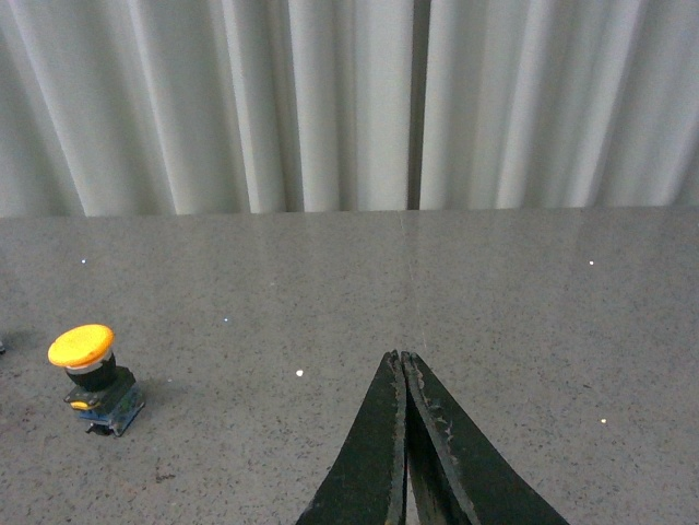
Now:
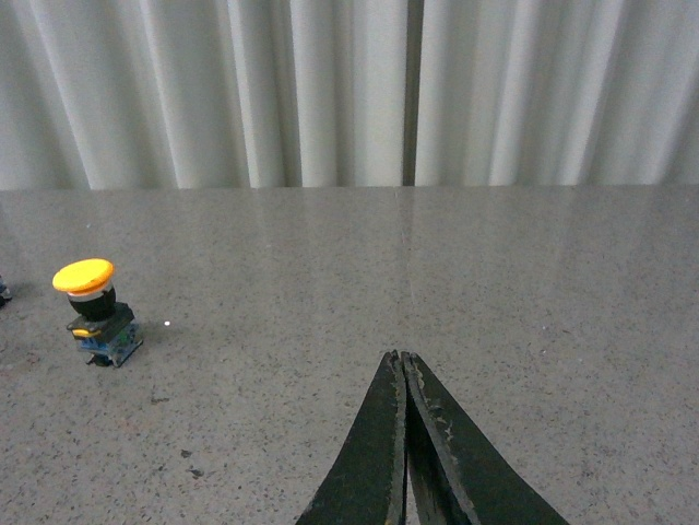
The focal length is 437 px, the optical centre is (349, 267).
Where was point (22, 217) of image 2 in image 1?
[14, 249]
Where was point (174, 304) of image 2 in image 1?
[176, 356]
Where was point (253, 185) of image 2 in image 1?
[254, 210]
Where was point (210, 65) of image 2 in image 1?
[207, 87]
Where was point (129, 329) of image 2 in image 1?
[130, 394]
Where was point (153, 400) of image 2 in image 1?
[158, 478]
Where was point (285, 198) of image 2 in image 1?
[287, 225]
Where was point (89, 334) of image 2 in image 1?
[88, 406]
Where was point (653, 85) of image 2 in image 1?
[665, 106]
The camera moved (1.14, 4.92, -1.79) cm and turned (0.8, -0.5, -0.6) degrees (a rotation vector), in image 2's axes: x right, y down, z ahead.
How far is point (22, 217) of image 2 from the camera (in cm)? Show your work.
In image 1: (14, 249)
Lens distortion: small
Corrected for the turn = (14, 249) rotated by (-0.8, 0.5, 0.6) degrees = (20, 252)
Parallax in y = 252 - 217 = 35 px
Pixels from centre = 252 - 267 = -15 px
Depth = (focal length × move down - pixels from centre × move ahead) / parallax = (437 × 4.92 - (-15) × (-1.79)) / 35 = (2150.04 - 26.85) / 35 = 2123.19 / 35 = 60.7 cm
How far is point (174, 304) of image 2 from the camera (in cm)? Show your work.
In image 1: (176, 356)
Lens distortion: small
Corrected for the turn = (176, 356) rotated by (-0.8, 0.5, 0.6) degrees = (179, 360)
Parallax in y = 360 - 304 = 56 px
Pixels from centre = 360 - 267 = 93 px
Depth = (focal length × move down - pixels from centre × move ahead) / parallax = (437 × 4.92 - 93 × (-1.79)) / 56 = (2150.04 - (-166.47)) / 56 = 2316.51 / 56 = 41.4 cm
